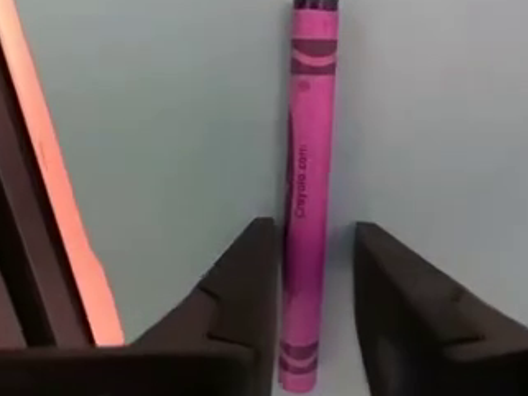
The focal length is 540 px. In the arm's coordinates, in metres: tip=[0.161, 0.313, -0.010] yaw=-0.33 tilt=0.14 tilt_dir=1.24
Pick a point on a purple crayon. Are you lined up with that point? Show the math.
Purple crayon: pixel (305, 138)
Spot straight below the gripper: (316, 243)
Offset right in the picture ≈ -0.004 m
Offset up in the picture ≈ 0.024 m
Picture right, in the arm's axes = (cos(yaw), sin(yaw)) = (cos(-0.33), sin(-0.33)) = (0.946, -0.324)
Picture up, in the arm's axes = (-sin(yaw), cos(yaw)) = (0.324, 0.946)
Move = offset right × picture right + offset up × picture up = -0.004 × (0.946, -0.324) + 0.024 × (0.324, 0.946) = (0.004, 0.024) m
Target = tip + move = (0.161, 0.313) + (0.004, 0.024) = (0.165, 0.337) m
Length of the move = √(0.004² + 0.024²) = 0.024 m
Lined up (within 0.02 m)? 0.024 ≥ 0.02, so no
